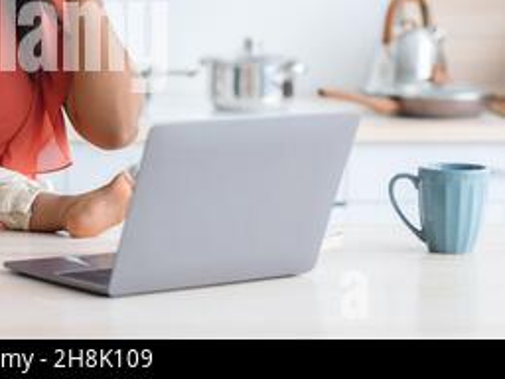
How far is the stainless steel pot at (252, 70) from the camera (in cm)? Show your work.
Edge pixels: (203, 63), (303, 64)
Real span ≈ 18.8 cm
Span in the image = √((303 − 203)² + (64 − 63)²) = 100 px
Focal length ≈ 3290 px
Depth = focal length × real span / span in the image = 3290 × 18.8 / 100 = 618.5 cm
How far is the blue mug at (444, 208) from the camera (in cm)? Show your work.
Edge pixels: (387, 193), (487, 193)
Real span ≈ 12.5 cm
Span in the image = 487 − 387 = 100 px
Depth = focal length × real span / span in the image = 3290 × 12.5 / 100 = 411.2 cm
